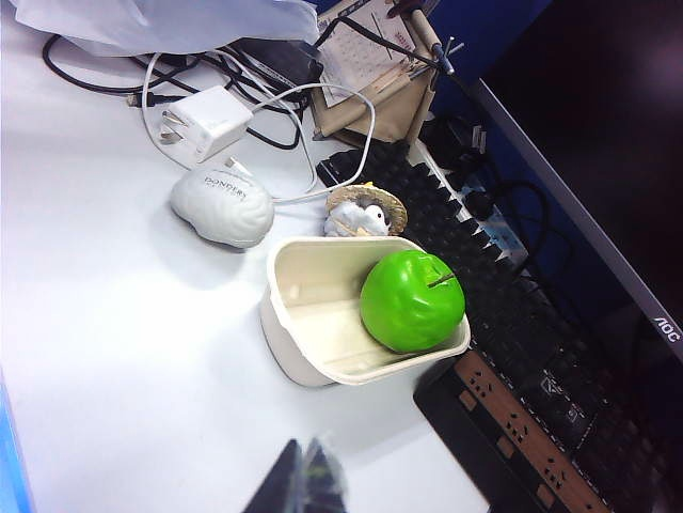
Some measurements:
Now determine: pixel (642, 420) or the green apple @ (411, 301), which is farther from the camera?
pixel (642, 420)
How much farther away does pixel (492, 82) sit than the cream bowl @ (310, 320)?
14.2 cm
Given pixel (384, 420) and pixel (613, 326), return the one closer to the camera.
pixel (384, 420)
